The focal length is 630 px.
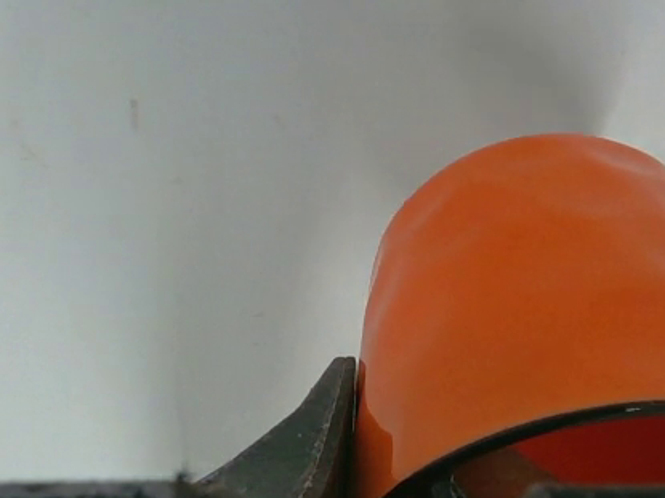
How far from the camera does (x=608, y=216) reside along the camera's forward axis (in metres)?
0.100

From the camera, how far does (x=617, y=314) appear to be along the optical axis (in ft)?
0.264

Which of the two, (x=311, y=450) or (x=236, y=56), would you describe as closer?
(x=311, y=450)

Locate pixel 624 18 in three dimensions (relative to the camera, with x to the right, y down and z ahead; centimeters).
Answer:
(9.0, -7.1, 19.1)

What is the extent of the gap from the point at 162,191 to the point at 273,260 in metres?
0.044

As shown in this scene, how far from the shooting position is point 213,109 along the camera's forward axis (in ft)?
0.686

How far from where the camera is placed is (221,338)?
0.239 meters

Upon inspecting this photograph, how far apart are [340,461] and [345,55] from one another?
0.464 feet

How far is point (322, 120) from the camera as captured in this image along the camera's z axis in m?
0.208

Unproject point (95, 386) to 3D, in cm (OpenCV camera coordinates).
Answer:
(-9.2, 5.4, 24.9)

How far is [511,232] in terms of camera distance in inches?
4.02

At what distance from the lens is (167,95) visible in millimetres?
208

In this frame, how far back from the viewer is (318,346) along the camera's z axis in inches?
9.34

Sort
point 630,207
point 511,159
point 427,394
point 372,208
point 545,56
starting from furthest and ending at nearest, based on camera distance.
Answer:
point 372,208
point 545,56
point 511,159
point 630,207
point 427,394

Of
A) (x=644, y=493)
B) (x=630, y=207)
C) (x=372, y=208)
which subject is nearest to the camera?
(x=644, y=493)

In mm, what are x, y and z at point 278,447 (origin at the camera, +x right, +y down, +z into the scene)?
(-8, 28, 89)

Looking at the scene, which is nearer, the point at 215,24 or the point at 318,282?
the point at 215,24

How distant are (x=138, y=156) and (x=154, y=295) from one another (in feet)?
0.167

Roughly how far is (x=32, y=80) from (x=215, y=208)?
0.224 ft

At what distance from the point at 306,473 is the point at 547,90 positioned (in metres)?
0.162

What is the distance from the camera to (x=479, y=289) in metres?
0.093

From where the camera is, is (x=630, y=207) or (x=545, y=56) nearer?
(x=630, y=207)
